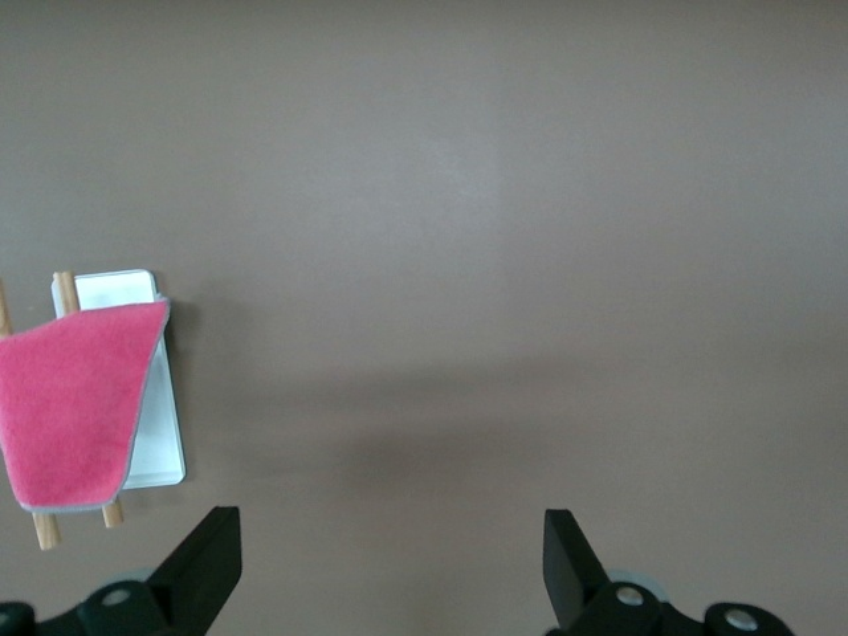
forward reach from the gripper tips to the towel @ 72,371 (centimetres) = 28.4
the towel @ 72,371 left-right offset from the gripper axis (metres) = left 0.304
